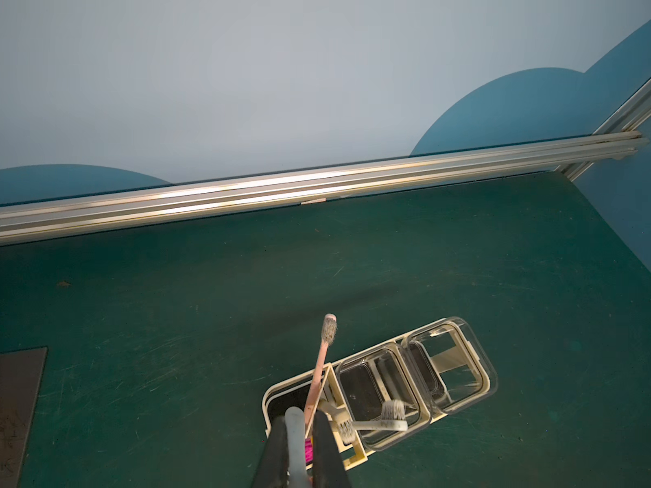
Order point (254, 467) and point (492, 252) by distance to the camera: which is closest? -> point (254, 467)
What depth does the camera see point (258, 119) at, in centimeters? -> 35.1
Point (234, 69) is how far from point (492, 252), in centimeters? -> 47.0
